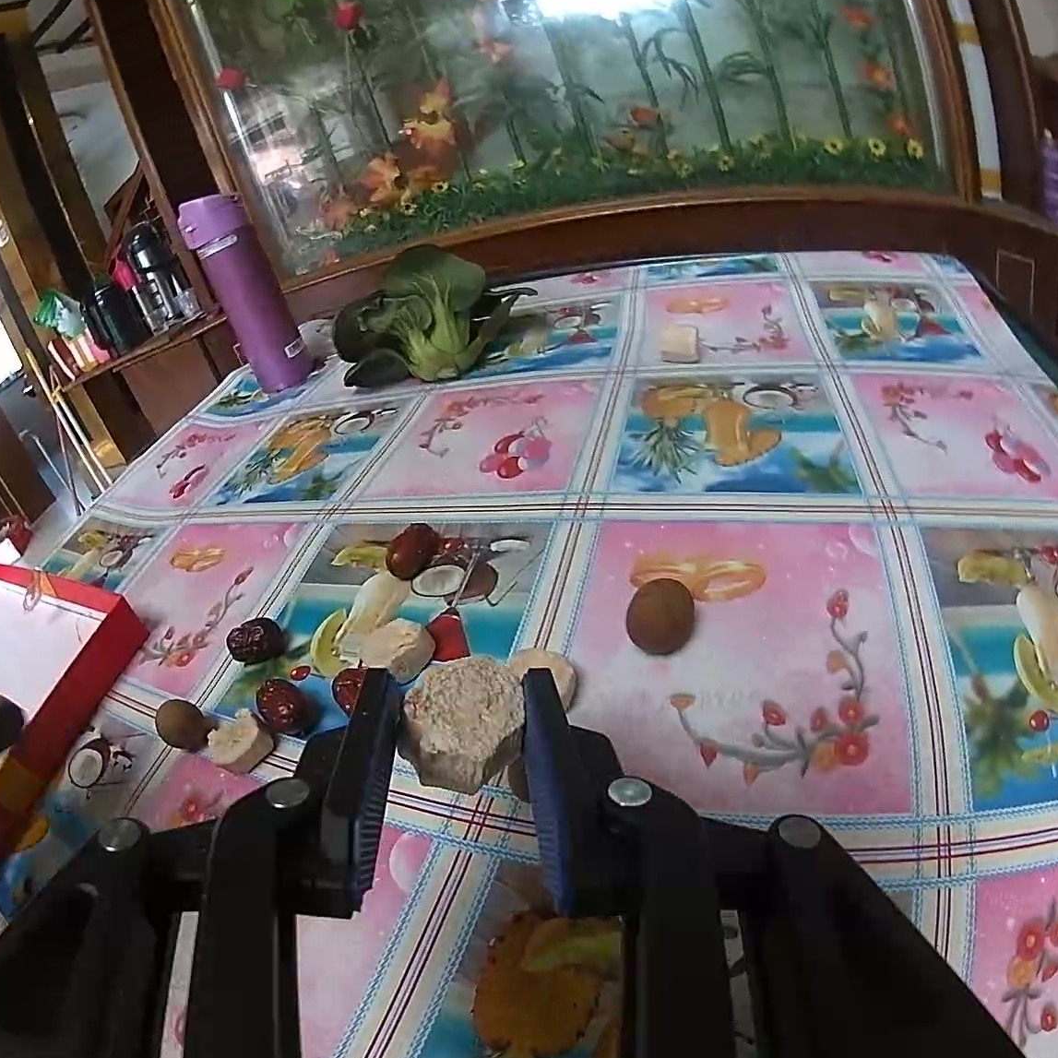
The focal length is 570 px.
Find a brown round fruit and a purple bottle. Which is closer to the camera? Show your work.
Brown round fruit: at (660, 611), depth ≈ 17.7 cm
Purple bottle: at (215, 227), depth ≈ 44.6 cm
Comparison: 17.7 < 44.6
Closer: brown round fruit
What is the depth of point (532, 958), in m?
0.120
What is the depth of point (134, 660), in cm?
27.4
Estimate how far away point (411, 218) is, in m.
1.217
